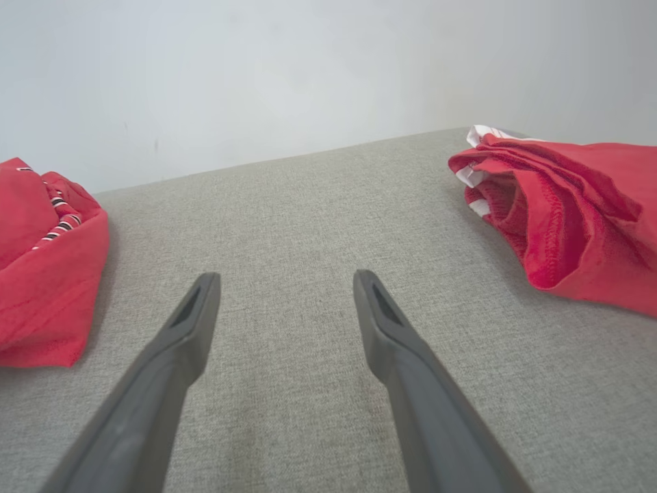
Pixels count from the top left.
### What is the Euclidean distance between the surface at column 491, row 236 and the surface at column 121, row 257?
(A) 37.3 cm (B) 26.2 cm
(B) 26.2 cm

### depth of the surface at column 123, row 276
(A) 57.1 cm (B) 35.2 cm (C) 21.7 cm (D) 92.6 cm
(C) 21.7 cm

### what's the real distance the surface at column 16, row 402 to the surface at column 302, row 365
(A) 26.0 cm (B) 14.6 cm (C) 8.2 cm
(B) 14.6 cm

